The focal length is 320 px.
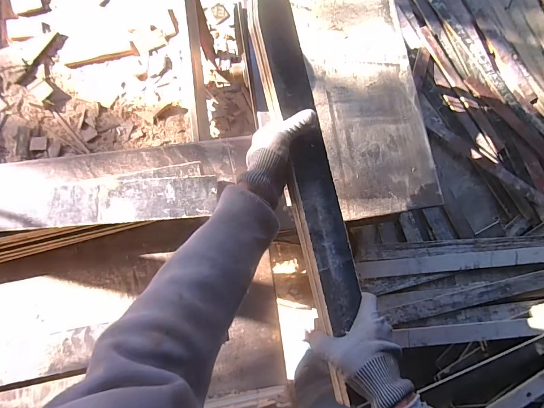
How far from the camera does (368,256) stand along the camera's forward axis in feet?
4.414

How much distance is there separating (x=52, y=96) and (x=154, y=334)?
732 millimetres

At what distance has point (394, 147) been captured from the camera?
72.3 centimetres

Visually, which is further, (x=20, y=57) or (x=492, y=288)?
(x=492, y=288)

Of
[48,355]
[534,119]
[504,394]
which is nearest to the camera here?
[48,355]

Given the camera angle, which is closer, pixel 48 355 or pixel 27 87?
pixel 48 355

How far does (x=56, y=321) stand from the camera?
676 mm

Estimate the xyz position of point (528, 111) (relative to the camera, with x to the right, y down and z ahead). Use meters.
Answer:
(1.299, -0.466, 1.480)

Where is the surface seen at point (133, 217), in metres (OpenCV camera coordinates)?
(-0.235, 0.022, 0.595)

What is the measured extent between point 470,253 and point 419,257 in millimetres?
234

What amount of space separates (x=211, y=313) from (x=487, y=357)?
1400mm

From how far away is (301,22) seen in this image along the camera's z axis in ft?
2.479

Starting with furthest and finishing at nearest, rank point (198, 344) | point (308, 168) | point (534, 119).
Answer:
point (534, 119)
point (308, 168)
point (198, 344)

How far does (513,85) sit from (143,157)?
177.0cm

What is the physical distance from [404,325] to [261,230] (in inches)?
43.07

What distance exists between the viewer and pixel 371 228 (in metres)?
1.353

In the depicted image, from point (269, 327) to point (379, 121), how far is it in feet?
1.690

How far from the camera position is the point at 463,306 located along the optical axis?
50.70 inches

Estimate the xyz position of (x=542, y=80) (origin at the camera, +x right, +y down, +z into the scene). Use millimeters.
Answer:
(1437, -655, 1541)

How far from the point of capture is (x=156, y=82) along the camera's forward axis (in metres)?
0.799

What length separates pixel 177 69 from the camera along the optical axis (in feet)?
2.631

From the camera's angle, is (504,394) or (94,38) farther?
(504,394)

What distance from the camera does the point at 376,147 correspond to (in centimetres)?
72.3
